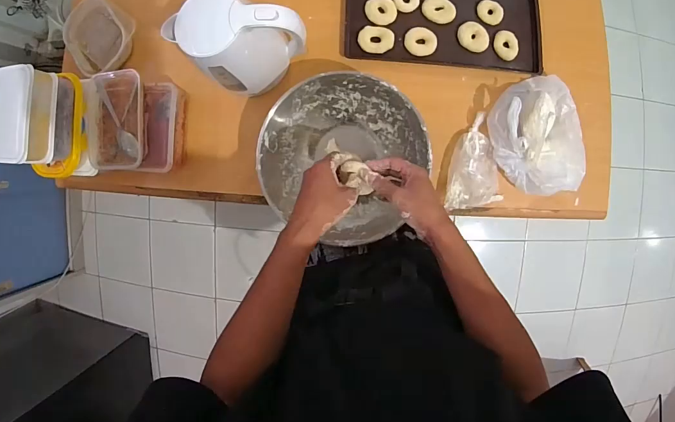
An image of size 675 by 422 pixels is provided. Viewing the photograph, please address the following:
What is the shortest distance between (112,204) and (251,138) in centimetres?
111.7

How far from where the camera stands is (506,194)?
67.3 centimetres

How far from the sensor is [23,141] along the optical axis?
436 millimetres

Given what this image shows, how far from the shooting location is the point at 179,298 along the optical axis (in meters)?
1.507

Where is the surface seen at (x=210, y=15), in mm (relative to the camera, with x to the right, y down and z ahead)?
(-169, -261, 464)

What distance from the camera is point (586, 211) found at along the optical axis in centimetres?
66.0

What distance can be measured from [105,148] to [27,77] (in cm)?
21.2

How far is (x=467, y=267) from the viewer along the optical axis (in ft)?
1.486

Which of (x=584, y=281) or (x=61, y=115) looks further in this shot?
(x=584, y=281)

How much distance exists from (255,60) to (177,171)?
0.271m

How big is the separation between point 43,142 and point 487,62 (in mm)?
773

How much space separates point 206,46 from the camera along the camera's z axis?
477 millimetres

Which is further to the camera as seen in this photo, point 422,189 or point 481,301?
point 422,189

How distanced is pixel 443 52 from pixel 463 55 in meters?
0.038

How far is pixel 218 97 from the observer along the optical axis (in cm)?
70.4

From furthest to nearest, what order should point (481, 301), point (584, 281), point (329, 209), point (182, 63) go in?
point (584, 281)
point (182, 63)
point (329, 209)
point (481, 301)

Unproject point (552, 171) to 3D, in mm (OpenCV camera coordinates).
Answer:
(364, -59, 594)

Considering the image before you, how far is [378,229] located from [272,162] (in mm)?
204

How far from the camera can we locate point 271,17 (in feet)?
1.527

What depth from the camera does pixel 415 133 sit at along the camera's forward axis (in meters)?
0.611

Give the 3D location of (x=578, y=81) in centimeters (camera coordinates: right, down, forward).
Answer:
(46.9, -23.3, 62.6)

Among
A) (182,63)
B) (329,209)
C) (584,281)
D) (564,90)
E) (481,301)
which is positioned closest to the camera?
(481,301)
